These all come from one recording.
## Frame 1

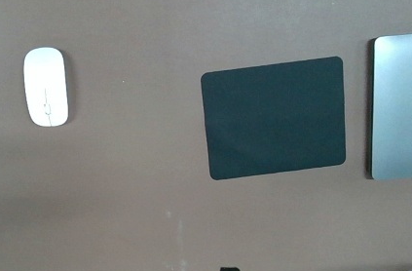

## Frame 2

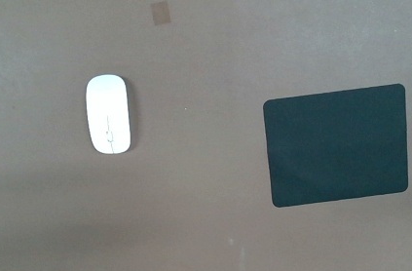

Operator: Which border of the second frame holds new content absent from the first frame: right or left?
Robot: left
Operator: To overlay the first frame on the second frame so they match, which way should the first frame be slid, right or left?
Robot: right
